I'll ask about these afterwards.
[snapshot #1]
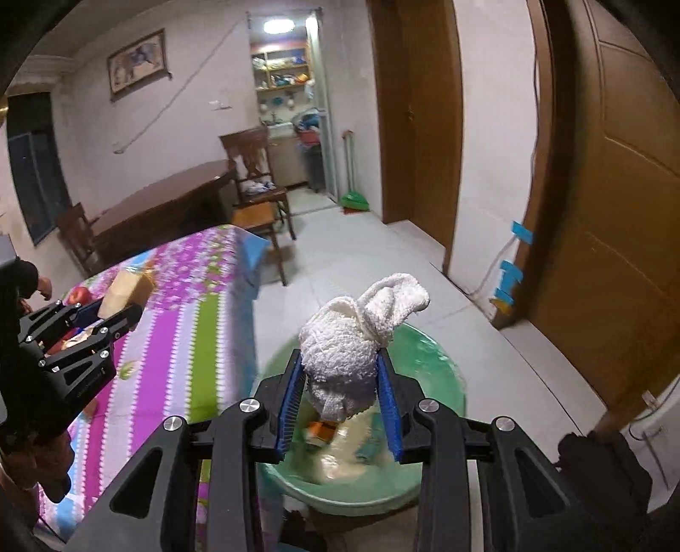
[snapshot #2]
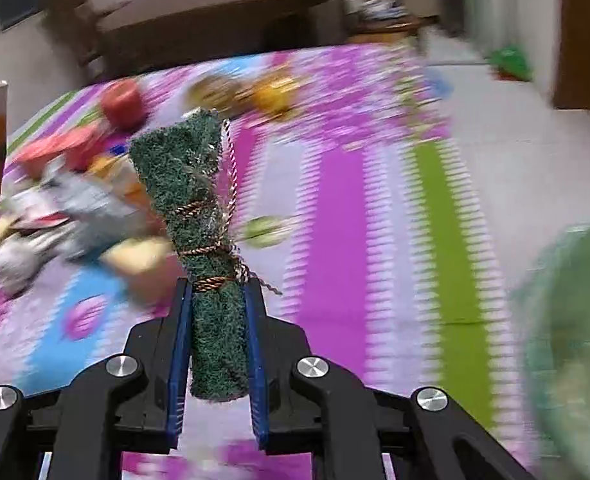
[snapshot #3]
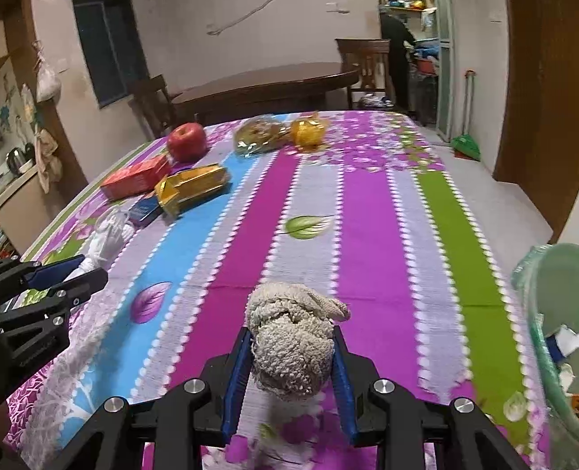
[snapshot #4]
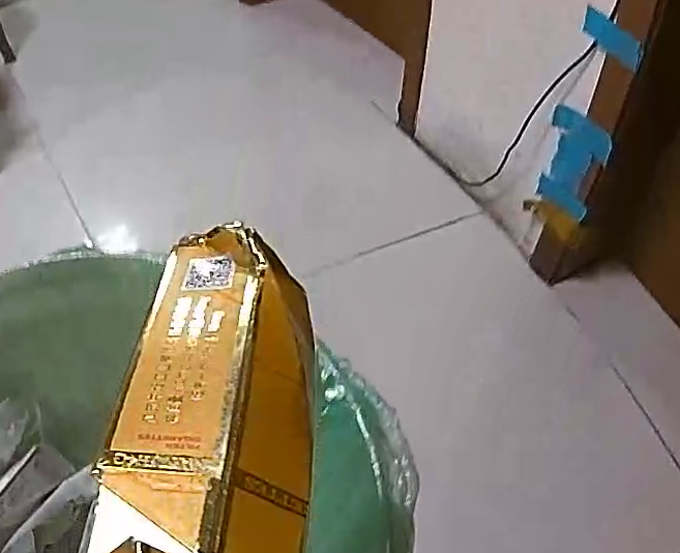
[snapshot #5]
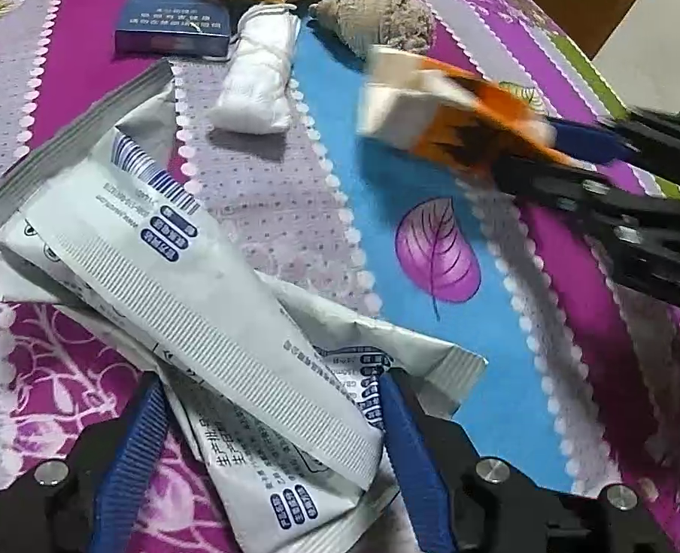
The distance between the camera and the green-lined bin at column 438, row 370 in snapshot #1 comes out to 1.0 ft.
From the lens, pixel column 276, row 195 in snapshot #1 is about 6.1 ft away.
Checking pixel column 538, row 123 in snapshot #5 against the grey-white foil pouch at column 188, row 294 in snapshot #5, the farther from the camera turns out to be pixel column 538, row 123 in snapshot #5.
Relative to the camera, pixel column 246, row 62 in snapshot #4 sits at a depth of 5.8 ft.
